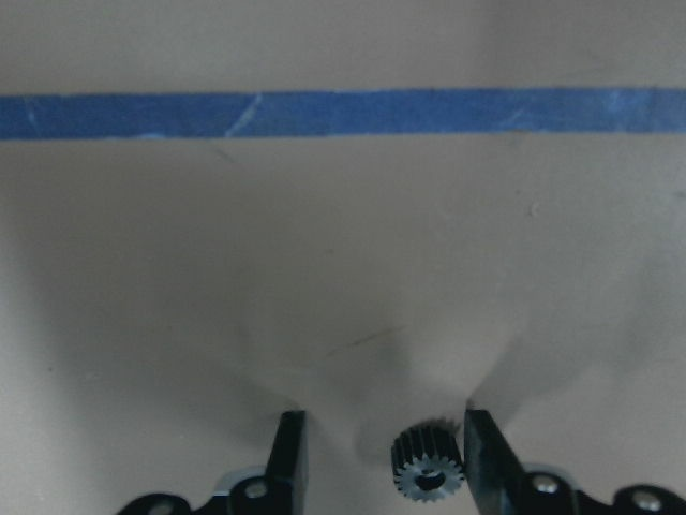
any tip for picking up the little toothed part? Center the jaws around it first, then close gently so the teeth don't get damaged.
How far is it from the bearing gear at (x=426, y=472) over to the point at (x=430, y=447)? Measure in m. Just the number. 0.009
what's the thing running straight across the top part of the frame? a strip of blue tape
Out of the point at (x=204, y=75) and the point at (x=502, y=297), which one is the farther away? point at (x=502, y=297)
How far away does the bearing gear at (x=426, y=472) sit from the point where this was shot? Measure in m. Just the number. 0.152
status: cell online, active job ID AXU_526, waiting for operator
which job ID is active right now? The active job ID is AXU_526.
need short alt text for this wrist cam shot Small toothed gear between black gripper fingers
